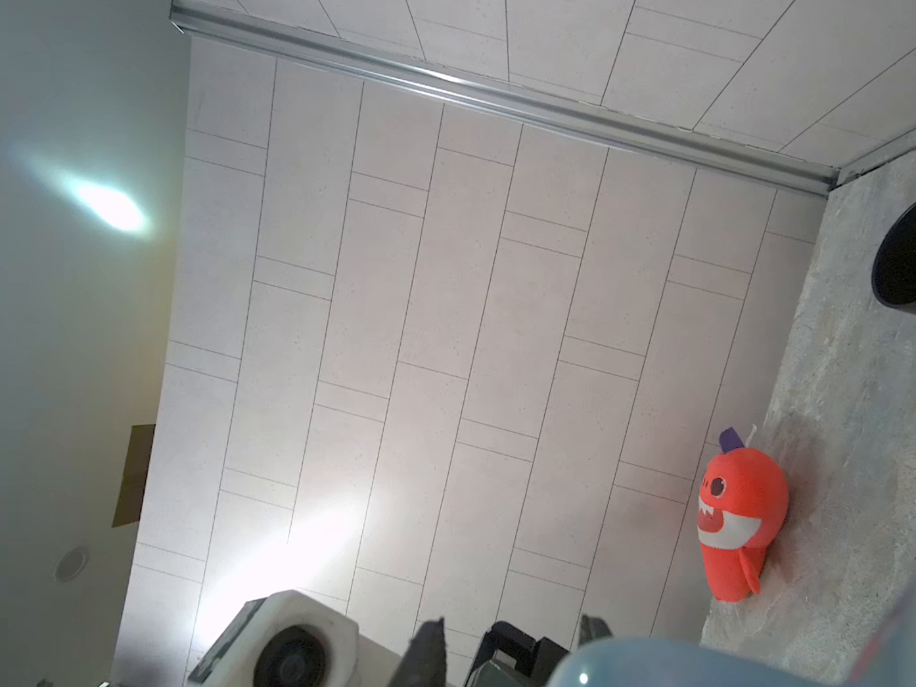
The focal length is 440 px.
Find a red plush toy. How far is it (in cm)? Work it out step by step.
Position in the image: (746, 485)
Edge pixels: (713, 592), (760, 451)
Apparent size = sqrt((760 - 713)^2 + (592 - 451)^2) = 149 px
Real size: about 18.6 cm
Distance from the camera = focal length * real size / apparent size = 440 * 18.6 / 149 = 54.9 cm
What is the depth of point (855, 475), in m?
0.450
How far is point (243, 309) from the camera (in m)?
0.727
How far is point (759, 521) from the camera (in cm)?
50.5
